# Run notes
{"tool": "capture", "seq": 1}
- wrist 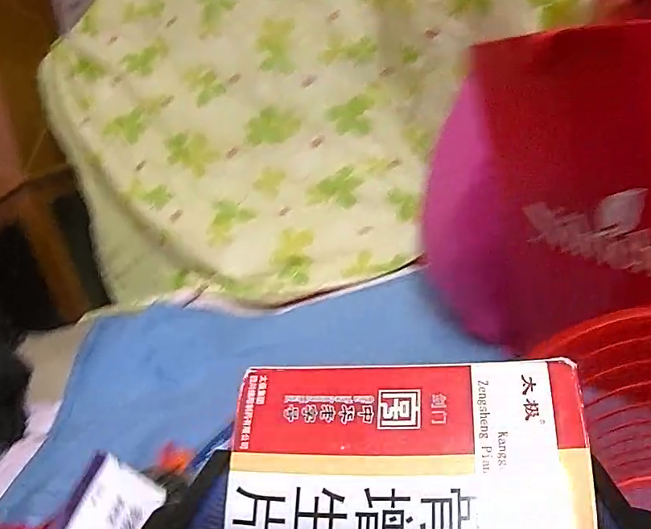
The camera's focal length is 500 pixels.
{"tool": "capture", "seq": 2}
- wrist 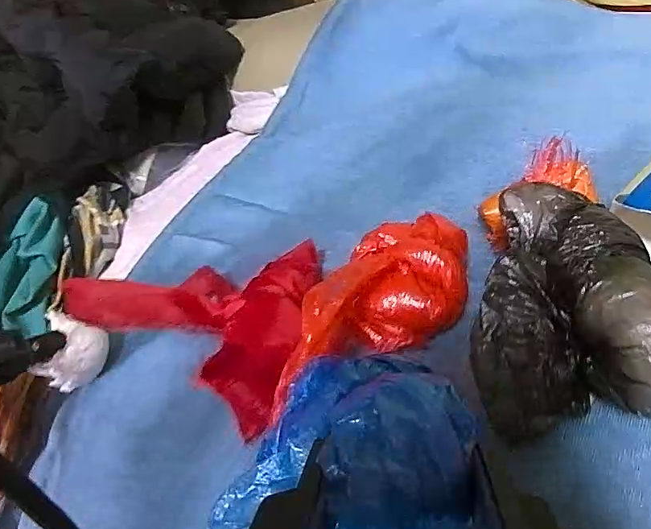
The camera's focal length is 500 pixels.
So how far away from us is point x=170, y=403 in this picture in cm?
28.4 cm
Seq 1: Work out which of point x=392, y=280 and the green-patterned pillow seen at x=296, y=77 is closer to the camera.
point x=392, y=280
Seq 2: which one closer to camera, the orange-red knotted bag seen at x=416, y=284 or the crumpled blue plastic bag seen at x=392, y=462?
the crumpled blue plastic bag
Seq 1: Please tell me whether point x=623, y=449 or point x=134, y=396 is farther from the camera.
point x=134, y=396
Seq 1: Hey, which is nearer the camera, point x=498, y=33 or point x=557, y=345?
point x=557, y=345
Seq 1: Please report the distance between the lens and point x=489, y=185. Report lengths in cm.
50.9 cm
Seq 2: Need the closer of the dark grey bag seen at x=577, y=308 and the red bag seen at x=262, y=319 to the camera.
the dark grey bag
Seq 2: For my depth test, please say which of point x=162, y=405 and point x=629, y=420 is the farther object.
point x=162, y=405
